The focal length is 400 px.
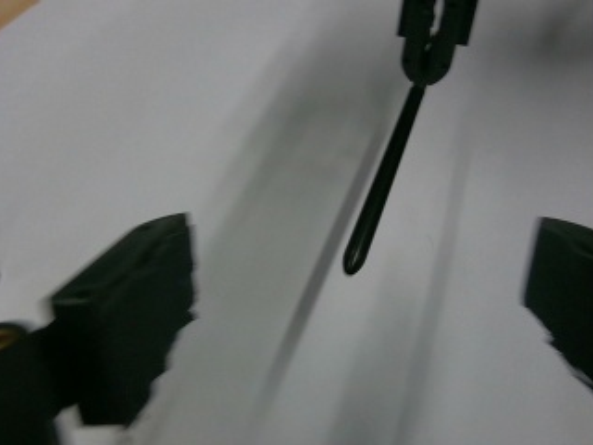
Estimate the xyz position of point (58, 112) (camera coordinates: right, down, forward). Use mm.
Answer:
(-177, -82, 311)

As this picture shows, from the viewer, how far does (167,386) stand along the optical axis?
0.190m

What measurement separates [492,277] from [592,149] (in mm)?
123

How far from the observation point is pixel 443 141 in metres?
0.259

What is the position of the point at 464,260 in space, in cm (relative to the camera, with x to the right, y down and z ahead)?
(9.0, 2.0, 21.1)

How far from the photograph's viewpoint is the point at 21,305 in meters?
0.223

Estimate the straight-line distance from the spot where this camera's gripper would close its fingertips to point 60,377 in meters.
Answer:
0.074

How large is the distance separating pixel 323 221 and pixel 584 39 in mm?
272

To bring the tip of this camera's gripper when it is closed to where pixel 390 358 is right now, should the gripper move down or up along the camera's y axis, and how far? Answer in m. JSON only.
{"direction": "down", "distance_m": 0.057}

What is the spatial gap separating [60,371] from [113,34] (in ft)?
1.225

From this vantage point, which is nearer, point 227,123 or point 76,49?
point 227,123

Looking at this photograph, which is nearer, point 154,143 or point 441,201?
point 441,201

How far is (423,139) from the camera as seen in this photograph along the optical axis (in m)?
0.261

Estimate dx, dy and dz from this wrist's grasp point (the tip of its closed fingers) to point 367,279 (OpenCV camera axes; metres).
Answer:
(0.021, 0.022, 0.098)

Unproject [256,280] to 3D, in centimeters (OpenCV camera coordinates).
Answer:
(-2.1, 3.1, 21.6)

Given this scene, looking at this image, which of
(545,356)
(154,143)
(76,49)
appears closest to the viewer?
(545,356)

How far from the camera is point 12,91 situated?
33.0 cm

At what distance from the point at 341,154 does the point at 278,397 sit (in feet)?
0.494

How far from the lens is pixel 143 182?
263mm

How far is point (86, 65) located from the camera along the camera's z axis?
341mm

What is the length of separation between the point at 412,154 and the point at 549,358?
5.45 inches

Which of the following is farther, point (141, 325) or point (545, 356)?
point (545, 356)

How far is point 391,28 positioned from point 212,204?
219 mm

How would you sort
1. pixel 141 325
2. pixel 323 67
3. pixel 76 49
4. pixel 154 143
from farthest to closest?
pixel 76 49 > pixel 323 67 > pixel 154 143 > pixel 141 325

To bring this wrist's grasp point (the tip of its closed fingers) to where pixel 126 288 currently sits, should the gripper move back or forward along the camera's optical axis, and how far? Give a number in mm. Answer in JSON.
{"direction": "back", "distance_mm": 44}

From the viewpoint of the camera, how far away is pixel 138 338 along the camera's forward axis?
7.3 centimetres

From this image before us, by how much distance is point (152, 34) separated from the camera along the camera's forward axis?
359 mm
